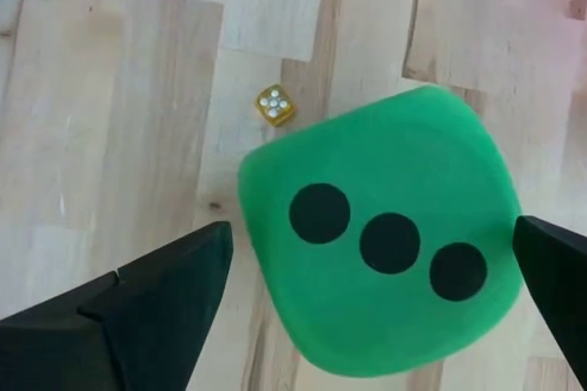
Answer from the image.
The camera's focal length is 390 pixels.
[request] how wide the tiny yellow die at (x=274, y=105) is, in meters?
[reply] 0.015 m
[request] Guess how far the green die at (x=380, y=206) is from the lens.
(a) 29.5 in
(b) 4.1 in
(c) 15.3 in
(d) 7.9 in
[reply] (b)
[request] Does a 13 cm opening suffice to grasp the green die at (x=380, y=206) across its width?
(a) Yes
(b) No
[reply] (a)
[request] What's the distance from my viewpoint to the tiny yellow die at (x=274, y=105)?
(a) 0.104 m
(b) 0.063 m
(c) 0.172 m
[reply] (c)
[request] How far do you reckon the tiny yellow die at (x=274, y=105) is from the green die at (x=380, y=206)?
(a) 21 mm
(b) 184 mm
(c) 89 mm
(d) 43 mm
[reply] (c)
